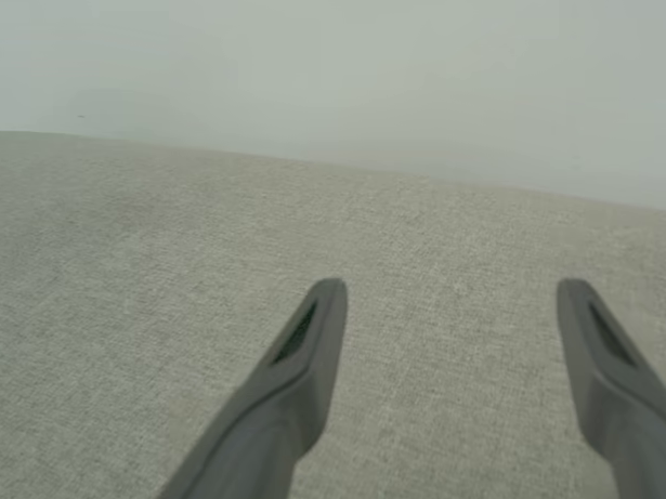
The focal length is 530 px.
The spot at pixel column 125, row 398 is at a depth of 22 centimeters.
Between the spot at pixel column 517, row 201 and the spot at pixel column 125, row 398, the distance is 23 centimeters.
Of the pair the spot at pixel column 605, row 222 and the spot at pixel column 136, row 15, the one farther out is the spot at pixel column 136, row 15.
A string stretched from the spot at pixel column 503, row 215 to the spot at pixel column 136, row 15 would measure 51 centimeters.
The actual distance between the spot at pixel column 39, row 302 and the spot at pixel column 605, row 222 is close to 29 centimeters.
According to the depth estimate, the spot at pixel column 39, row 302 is 28 centimeters from the camera.
